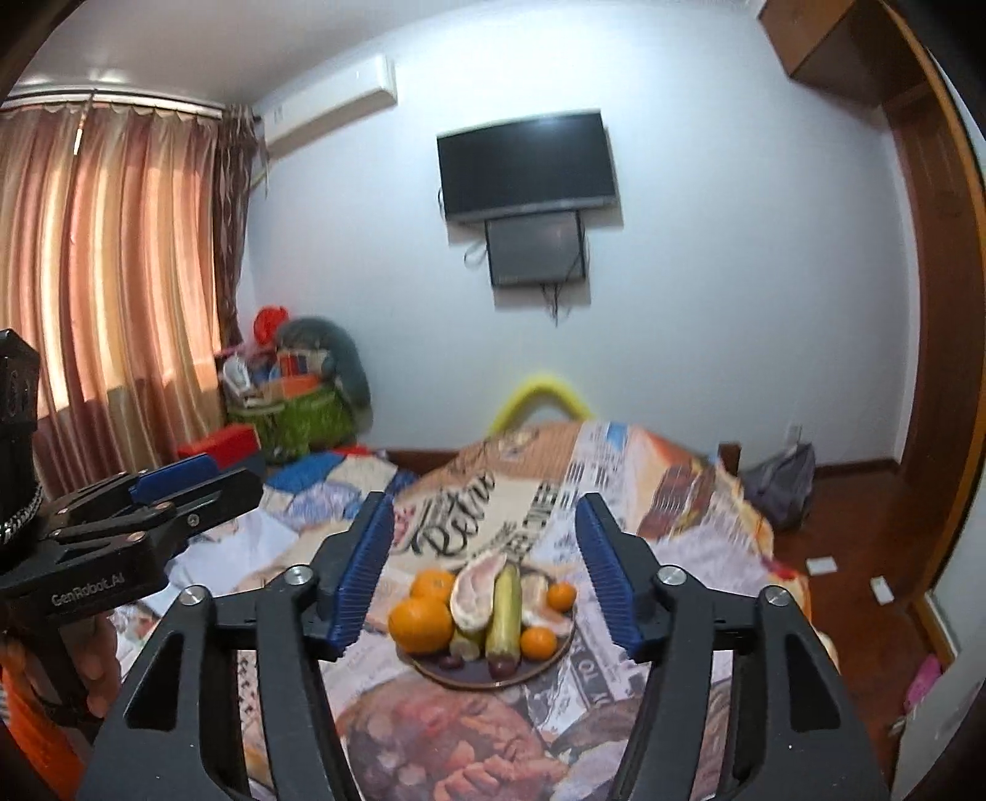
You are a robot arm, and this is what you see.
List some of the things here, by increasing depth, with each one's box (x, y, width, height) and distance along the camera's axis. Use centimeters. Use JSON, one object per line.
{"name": "dark round plate", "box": [407, 566, 169, 125], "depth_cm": 31.6}
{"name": "green cucumber", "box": [486, 563, 36, 117], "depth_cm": 31.8}
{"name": "orange fruit", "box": [519, 627, 39, 35], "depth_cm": 32.0}
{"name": "orange fruit", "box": [388, 598, 66, 57], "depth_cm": 32.5}
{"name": "peeled pomelo", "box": [450, 552, 57, 82], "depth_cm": 36.3}
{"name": "peeled pomelo", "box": [521, 573, 51, 65], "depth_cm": 37.4}
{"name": "orange fruit", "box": [546, 582, 31, 31], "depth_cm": 37.7}
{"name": "orange fruit", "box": [410, 569, 45, 37], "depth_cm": 40.3}
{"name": "gray plastic bag", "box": [740, 444, 76, 87], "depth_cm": 112.1}
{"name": "flat-screen television", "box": [438, 112, 179, 110], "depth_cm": 128.5}
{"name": "striped curtain", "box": [213, 105, 45, 243], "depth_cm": 152.1}
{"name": "green bag", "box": [228, 386, 128, 77], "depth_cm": 159.0}

